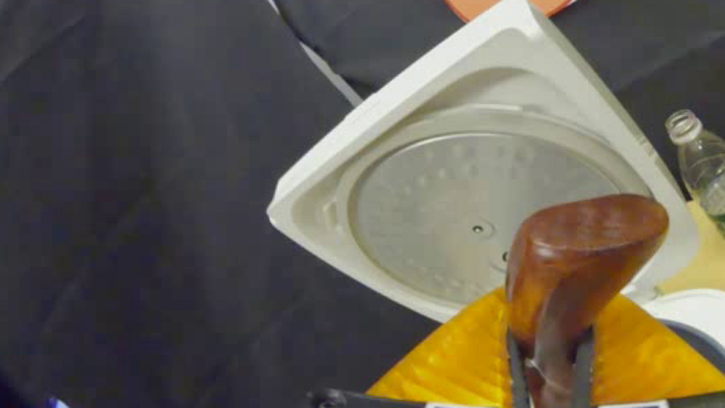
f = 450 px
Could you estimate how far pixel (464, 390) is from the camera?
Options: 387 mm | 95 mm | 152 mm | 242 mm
95 mm

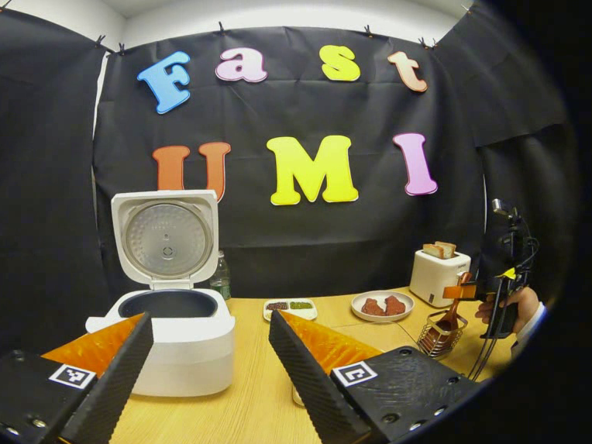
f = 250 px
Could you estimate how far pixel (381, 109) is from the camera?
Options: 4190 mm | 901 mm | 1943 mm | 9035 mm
901 mm

